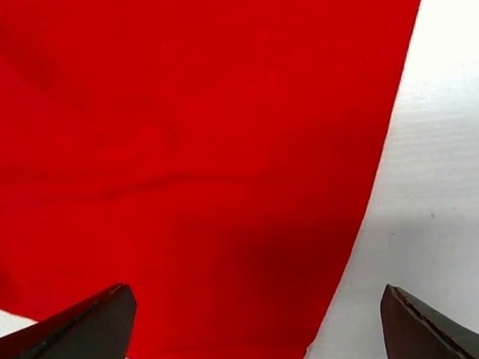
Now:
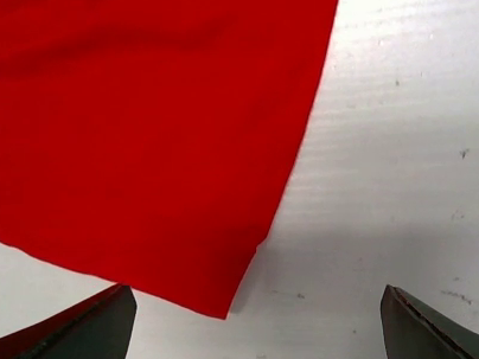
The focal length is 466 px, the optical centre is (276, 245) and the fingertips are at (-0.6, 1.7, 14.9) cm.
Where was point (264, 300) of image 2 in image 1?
out of view
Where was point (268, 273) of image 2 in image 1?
out of view
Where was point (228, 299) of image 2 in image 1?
out of view
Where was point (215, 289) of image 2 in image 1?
out of view
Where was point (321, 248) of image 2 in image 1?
[363, 346]
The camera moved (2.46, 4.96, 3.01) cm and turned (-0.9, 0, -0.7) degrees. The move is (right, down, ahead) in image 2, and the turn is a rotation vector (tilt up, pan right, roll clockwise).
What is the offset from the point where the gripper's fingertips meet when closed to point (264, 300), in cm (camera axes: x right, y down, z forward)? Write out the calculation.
In image 1: out of view, so can't triangulate
Estimated depth ≈ 23.3 cm
Right of the camera = (x − centre x) × depth / focal length = (264 − 276) × 23.3 / 466 = -0.6 cm
Down from the camera = (y − centre y) × depth / focal length = (300 − 245) × 23.3 / 466 = 2.8 cm
From the fingertips = (right, down, depth) − fingertips = (-0.6, 2.8, 23.3) − (-0.6, 1.7, 14.9) = (0.0, 1.1, 8.4) cm
Between the fingers? no
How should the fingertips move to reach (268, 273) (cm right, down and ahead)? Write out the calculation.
In image 1: out of view, so can't triangulate
Estimated depth ≈ 22.7 cm
Right of the camera = (x − centre x) × depth / focal length = (268 − 276) × 22.7 / 466 = -0.4 cm
Down from the camera = (y − centre y) × depth / focal length = (273 − 245) × 22.7 / 466 = 1.4 cm
From the fingertips = (right, down, depth) − fingertips = (-0.4, 1.4, 22.7) − (-0.6, 1.7, 14.9) = (0.2, -0.3, 7.8) cm
Between the fingers? no
